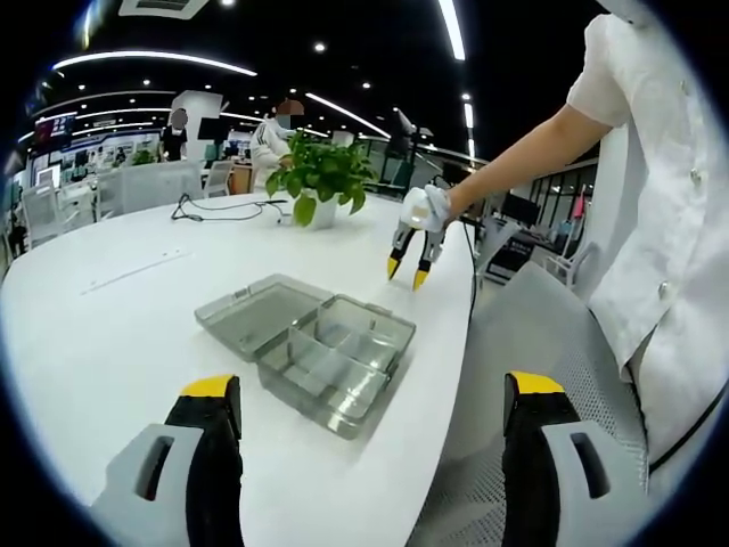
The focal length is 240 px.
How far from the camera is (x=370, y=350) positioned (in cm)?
29.3

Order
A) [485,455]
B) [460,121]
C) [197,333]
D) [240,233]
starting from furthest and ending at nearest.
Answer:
1. [460,121]
2. [240,233]
3. [197,333]
4. [485,455]

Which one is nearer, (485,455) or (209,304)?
(485,455)

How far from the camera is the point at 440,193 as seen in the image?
0.334m

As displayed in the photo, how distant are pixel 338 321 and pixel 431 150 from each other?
5.520 metres

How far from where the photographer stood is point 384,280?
495 millimetres

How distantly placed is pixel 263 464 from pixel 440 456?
0.157 metres

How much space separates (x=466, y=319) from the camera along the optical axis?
1.359 ft

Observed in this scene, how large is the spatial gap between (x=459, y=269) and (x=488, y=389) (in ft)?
1.560

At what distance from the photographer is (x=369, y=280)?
48.1 cm

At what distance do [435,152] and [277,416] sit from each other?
5698mm

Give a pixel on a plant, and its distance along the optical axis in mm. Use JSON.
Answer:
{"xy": [318, 176], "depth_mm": 637}

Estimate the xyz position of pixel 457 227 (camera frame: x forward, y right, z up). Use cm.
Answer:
(141.1, 54.6, 28.2)

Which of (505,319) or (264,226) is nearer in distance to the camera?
(505,319)

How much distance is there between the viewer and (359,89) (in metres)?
3.521

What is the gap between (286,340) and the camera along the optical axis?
237 mm

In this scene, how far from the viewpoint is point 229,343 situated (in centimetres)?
20.7

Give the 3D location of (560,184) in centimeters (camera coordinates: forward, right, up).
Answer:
(370.8, 414.7, 192.0)
